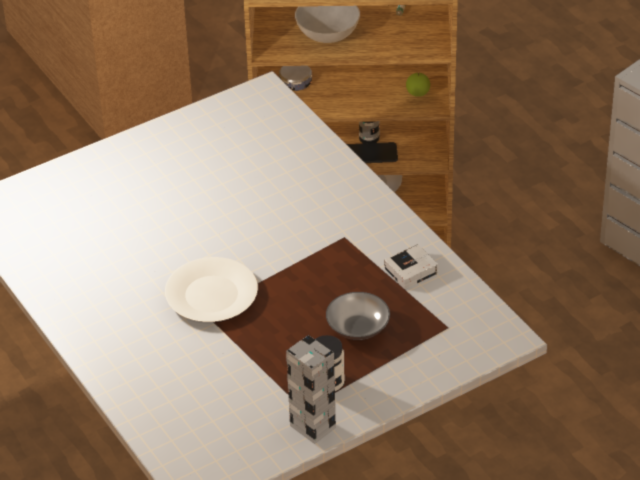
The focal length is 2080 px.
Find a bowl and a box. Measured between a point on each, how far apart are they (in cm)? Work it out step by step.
Bowl: pixel (357, 315), depth ≈ 427.6 cm
Box: pixel (411, 266), depth ≈ 434.7 cm
Difference in the image plane ≈ 15.2 cm
Depth difference = 434.7 - 427.6 = 7.1 cm
Distance = √(difference in the image plane² + depth difference²) = √(15.2² + 7.1²) = 16.8 cm
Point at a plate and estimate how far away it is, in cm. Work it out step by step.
Position in the image: (211, 289)
Opposite edges: (165, 289), (256, 289)
Apparent size = 256 - 165 = 91 px
Real size ≈ 19.0 cm
Distance = focal length · real size / apparent size = 2080 · 19.0 / 91 = 434.3 cm
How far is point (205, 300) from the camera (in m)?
4.319
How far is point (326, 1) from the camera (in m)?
5.048
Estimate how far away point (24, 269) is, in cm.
440.9
